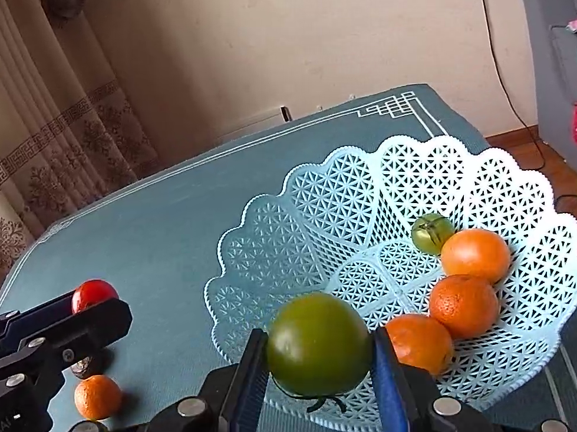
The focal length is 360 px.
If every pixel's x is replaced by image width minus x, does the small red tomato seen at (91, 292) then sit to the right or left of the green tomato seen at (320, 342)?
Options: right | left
right
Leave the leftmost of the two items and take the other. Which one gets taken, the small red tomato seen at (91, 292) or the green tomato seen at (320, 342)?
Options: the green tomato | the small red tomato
the green tomato
